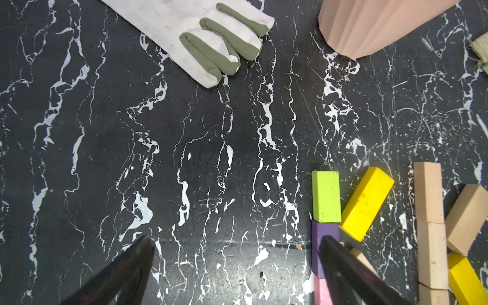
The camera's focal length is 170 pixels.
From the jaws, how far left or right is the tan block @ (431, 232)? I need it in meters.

0.252 meters right

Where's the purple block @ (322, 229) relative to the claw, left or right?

Right

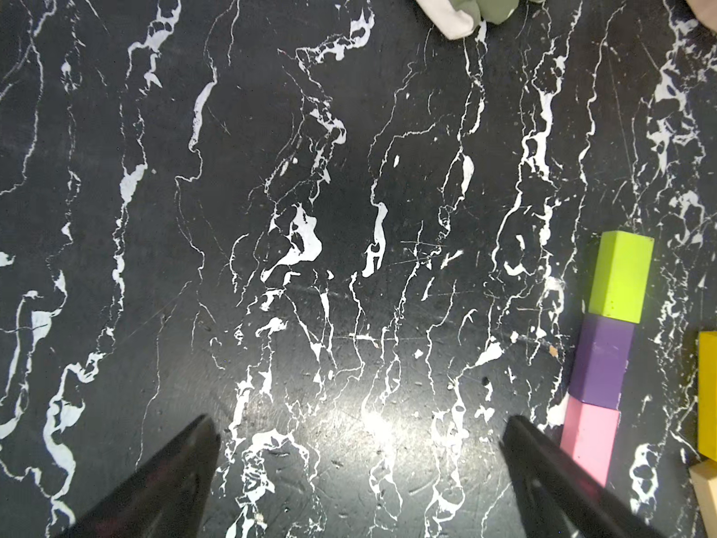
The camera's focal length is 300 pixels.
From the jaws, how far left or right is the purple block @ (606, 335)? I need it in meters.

0.176 meters right

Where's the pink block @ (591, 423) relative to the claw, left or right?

Right

